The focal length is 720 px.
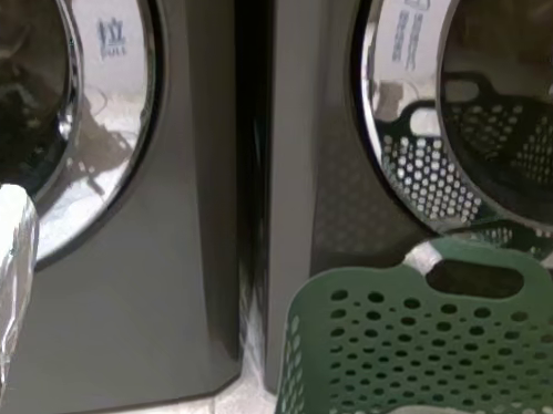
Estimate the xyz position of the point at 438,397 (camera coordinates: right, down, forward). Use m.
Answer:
(0.194, 0.233, 0.883)

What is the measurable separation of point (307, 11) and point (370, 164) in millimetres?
166

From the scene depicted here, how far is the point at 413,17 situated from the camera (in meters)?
0.57

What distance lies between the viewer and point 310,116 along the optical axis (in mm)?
653

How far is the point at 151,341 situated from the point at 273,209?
9.72 inches

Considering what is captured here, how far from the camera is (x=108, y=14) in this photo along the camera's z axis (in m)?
0.57

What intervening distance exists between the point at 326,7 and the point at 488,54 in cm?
14.3

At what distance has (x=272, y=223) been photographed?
30.14 inches

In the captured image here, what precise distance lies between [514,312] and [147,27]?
479mm

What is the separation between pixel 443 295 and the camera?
2.526 feet

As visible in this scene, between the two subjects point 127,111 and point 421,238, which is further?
point 421,238

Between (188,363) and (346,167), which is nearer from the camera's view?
(346,167)

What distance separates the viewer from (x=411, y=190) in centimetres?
69.9

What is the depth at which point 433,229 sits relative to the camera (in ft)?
2.40

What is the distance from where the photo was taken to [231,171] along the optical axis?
0.74 meters

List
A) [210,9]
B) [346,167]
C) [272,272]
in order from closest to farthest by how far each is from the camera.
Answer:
[210,9] < [346,167] < [272,272]

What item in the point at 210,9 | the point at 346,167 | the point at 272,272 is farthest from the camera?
the point at 272,272

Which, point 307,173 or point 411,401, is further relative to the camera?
point 411,401

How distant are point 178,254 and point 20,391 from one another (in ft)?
0.99

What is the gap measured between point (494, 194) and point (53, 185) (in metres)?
0.42

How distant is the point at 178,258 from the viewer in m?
0.78

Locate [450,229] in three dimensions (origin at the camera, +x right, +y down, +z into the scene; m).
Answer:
(0.171, 0.023, 0.731)

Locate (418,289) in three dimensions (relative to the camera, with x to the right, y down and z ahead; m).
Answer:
(0.147, 0.087, 0.771)
